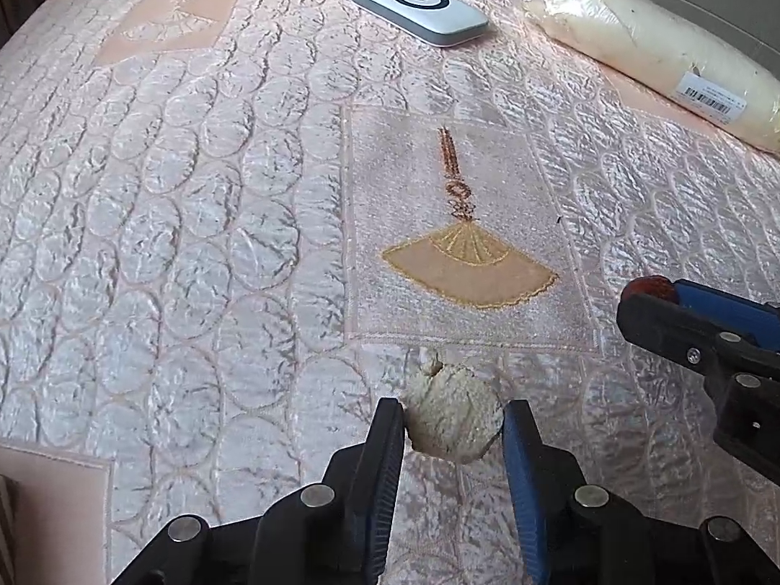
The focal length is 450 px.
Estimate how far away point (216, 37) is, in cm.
22.6
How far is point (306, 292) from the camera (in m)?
0.17
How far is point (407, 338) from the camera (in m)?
0.17
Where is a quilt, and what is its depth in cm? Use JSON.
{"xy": [169, 199], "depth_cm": 16.9}
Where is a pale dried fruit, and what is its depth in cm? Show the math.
Pixel: (453, 419)
Endpoints: (430, 456), (466, 368)
Size in pixels = √((466 − 430)² + (456 − 368)²) = 95 px
Real size ≈ 2.8 cm
Depth = focal length × real size / size in pixels = 450 × 2.8 / 95 = 13.3 cm
